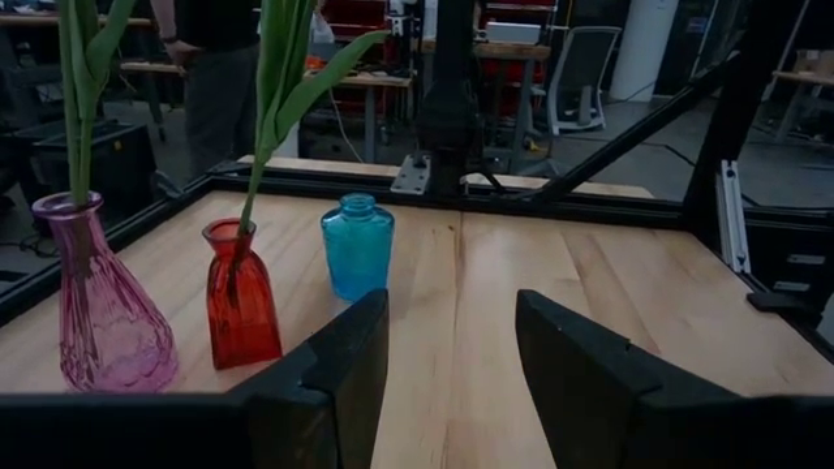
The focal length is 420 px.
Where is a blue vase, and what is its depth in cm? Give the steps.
Position in the image: (357, 226)
Edge pixels: (326, 251), (391, 242)
Span in the image = √((391 − 326)² + (251 − 242)²) = 66 px
True span ≈ 6.2 cm
Depth = focal length × true span / span in the image = 420 × 6.2 / 66 = 39.5 cm
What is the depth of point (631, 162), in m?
3.536
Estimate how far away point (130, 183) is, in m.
1.996
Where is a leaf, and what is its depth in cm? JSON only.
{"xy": [305, 93], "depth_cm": 22.7}
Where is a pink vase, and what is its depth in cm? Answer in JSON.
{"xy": [117, 338], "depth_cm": 28.6}
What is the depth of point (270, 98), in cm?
23.6
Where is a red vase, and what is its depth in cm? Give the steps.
Position in the image: (239, 292)
Edge pixels: (224, 219), (248, 363)
Span in the image = √((248 − 224)² + (363 − 219)²) = 146 px
True span ≈ 11.6 cm
Depth = focal length × true span / span in the image = 420 × 11.6 / 146 = 33.4 cm
